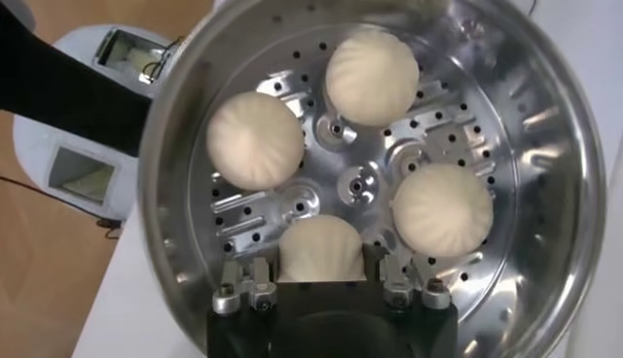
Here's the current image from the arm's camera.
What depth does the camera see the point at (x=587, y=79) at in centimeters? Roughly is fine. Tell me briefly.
Estimated at 43cm.

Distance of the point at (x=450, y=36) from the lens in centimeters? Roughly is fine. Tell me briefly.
25cm.

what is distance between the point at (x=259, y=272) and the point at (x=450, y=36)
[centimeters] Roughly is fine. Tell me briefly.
roughly 23cm

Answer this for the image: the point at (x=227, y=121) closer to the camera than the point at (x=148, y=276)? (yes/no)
Yes

